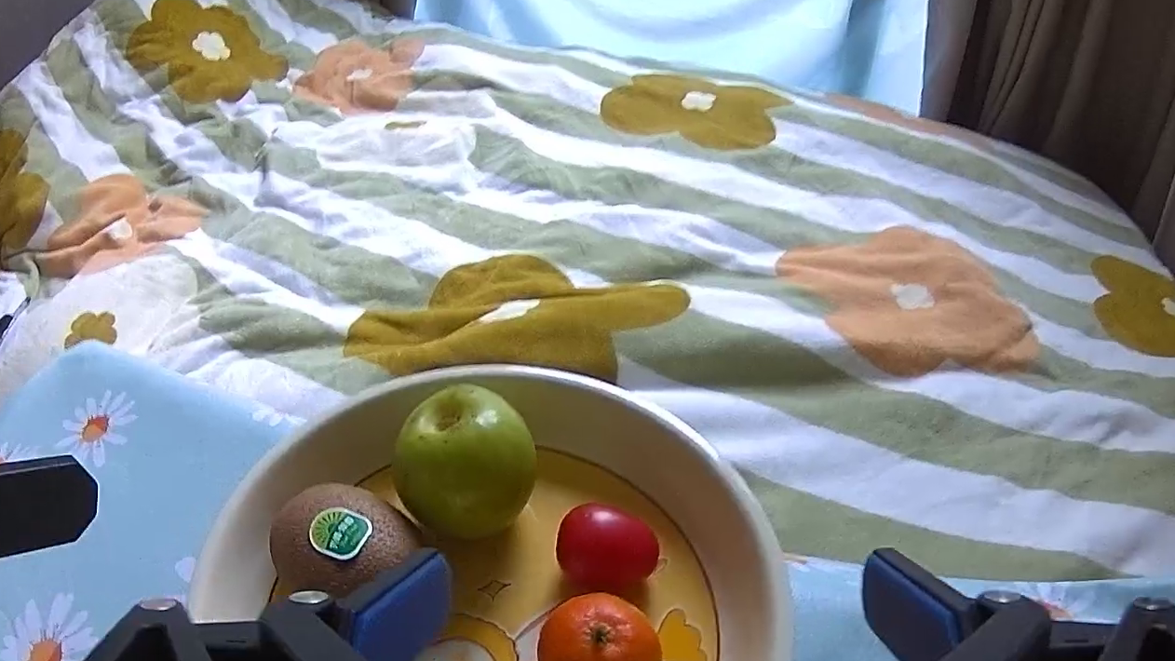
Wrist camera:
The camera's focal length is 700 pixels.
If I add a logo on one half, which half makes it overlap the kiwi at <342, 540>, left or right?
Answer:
left
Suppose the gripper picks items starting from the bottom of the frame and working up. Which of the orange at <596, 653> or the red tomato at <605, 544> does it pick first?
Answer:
the orange
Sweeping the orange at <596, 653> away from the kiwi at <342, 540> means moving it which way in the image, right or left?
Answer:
right
